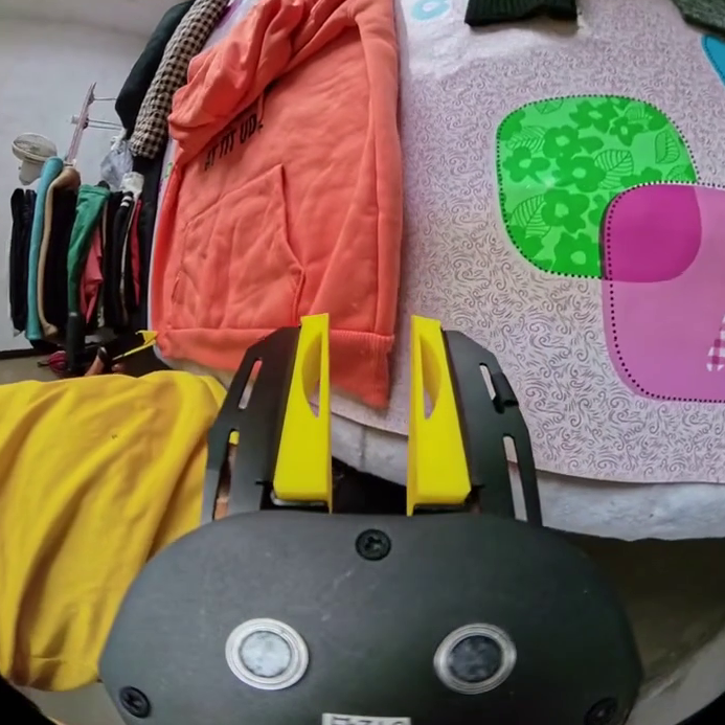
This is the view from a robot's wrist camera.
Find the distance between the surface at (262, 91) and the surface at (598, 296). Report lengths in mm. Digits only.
441

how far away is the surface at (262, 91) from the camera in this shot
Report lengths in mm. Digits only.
265

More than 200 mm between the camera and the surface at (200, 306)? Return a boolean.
True

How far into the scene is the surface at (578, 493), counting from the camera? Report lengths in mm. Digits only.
155

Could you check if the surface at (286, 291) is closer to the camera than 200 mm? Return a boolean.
False

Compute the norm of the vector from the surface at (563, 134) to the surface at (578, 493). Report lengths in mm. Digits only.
237

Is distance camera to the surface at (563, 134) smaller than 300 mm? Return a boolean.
True

